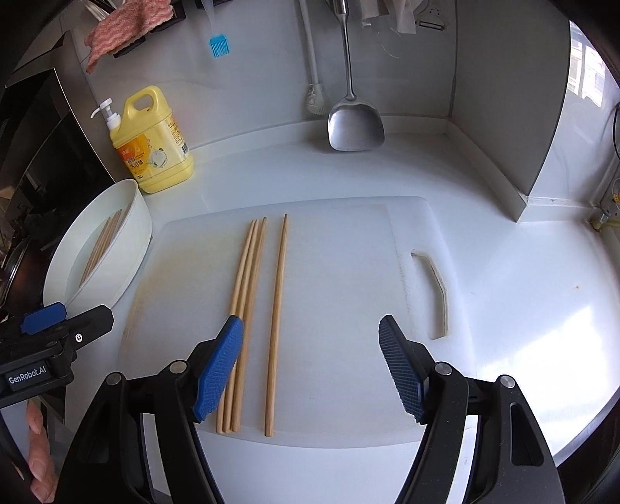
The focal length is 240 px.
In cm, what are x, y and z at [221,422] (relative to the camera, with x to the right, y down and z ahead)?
(-7.8, 13.8, 16.4)

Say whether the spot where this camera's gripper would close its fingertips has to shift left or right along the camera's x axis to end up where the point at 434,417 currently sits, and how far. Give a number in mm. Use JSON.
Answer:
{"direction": "right", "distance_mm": 34}

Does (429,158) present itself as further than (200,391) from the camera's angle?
Yes

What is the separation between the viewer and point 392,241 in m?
0.25

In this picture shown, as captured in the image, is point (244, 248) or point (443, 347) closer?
point (443, 347)

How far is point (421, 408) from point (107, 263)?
1.140ft

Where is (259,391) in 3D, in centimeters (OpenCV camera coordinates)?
(-4.5, 10.8, 17.9)

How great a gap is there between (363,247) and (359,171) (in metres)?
0.16

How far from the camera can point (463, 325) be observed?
0.611 feet

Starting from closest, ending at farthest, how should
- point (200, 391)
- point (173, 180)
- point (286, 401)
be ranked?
point (200, 391)
point (286, 401)
point (173, 180)

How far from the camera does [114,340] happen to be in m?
0.23

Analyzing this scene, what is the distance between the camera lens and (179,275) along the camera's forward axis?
263mm

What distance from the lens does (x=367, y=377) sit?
0.578 ft

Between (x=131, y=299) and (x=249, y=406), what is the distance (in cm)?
23.5

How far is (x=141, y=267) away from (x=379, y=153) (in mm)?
430

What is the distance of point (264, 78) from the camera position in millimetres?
328

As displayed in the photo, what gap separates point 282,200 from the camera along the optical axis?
12.73 inches

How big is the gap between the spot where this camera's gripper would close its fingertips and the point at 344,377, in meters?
0.08

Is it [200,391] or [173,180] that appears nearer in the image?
[200,391]

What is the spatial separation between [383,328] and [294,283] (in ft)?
0.46

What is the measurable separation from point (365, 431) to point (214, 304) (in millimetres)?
188

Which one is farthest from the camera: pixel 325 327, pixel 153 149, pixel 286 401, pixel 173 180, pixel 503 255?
pixel 173 180

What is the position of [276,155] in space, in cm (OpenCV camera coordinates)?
(-6.5, -20.3, 40.6)

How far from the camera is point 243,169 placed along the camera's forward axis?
1.295 ft

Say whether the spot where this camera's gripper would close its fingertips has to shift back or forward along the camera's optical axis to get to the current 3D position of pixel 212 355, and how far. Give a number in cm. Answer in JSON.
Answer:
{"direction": "back", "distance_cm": 4.8}

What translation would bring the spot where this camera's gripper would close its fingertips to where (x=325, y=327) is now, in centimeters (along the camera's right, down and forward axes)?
(1.1, 1.9, 7.6)

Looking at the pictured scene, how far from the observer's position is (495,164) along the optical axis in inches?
10.83
